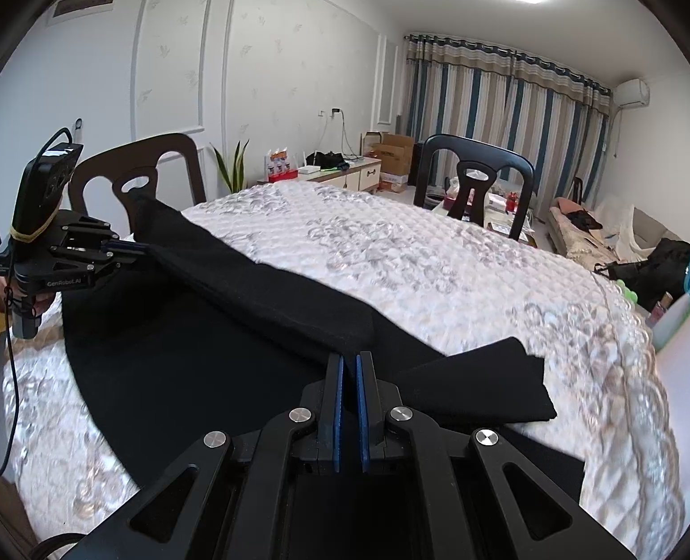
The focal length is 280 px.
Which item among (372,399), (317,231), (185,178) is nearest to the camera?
(372,399)

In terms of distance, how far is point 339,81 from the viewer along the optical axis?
7.447 feet

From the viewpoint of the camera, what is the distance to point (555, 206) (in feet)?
8.408

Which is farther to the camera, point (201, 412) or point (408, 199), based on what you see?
point (408, 199)

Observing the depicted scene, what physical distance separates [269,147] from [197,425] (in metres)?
2.140

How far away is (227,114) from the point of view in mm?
1463

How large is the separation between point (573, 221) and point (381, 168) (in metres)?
2.363

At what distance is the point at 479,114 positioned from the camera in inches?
120.04

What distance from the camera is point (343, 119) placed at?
8.451 ft

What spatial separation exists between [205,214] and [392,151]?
3.166 meters

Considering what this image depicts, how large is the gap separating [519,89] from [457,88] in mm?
920

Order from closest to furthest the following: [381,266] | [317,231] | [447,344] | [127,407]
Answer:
[127,407] → [447,344] → [381,266] → [317,231]

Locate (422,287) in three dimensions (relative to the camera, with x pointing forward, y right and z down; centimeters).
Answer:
(32.3, 9.3, 0.9)

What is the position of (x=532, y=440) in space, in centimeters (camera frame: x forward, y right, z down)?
(15.2, 14.9, 12.6)

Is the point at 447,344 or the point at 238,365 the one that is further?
the point at 447,344

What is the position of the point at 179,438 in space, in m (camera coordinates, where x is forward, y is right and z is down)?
(0.126, -0.102, 0.096)

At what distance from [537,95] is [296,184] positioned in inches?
157.94

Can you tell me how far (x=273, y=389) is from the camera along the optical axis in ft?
0.503

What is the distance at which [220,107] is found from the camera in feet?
4.555

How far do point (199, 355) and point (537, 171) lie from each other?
14.054ft

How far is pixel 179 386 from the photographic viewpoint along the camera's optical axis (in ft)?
0.503

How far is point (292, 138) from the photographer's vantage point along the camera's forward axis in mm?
2075

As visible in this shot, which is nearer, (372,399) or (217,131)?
(372,399)
